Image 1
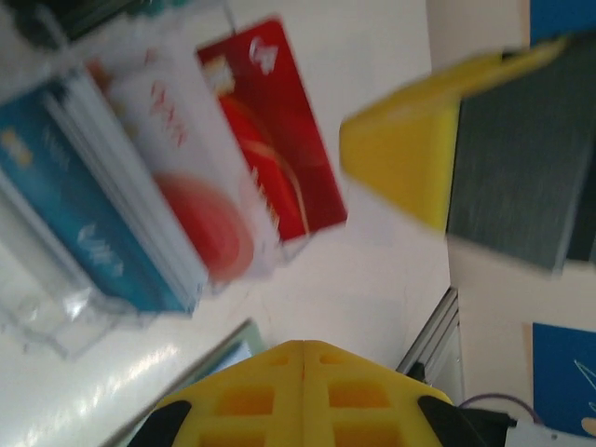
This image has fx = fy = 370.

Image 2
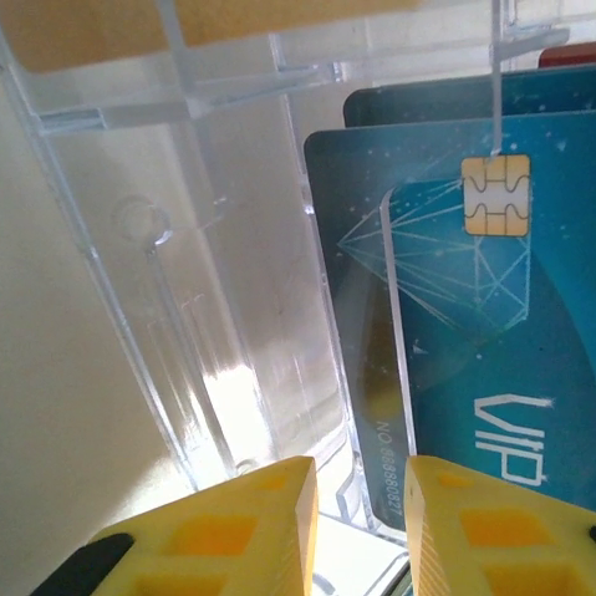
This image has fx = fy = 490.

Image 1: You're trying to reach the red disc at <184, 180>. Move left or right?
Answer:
Left
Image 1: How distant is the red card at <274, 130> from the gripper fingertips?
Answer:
Roughly 85 millimeters
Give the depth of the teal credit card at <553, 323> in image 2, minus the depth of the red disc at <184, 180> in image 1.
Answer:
-58 millimeters
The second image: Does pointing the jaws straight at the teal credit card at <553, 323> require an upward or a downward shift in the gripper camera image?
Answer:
Up
